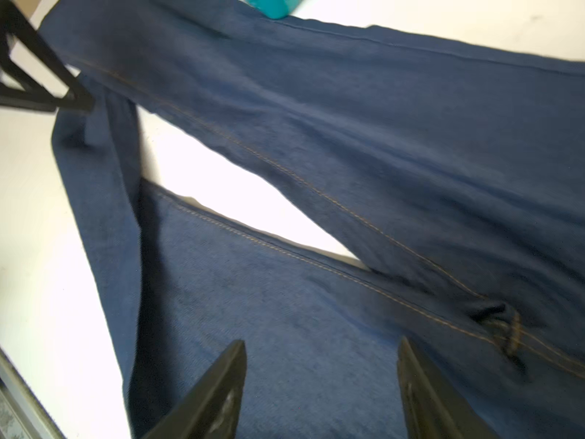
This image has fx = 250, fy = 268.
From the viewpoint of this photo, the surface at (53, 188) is 335 millimeters away.
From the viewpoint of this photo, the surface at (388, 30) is 206 millimeters away.
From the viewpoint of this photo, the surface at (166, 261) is 250 millimeters away.
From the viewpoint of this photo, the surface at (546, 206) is 137 millimeters away.
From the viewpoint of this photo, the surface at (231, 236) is 228 millimeters away.
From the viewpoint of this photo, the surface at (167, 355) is 232 millimeters away.
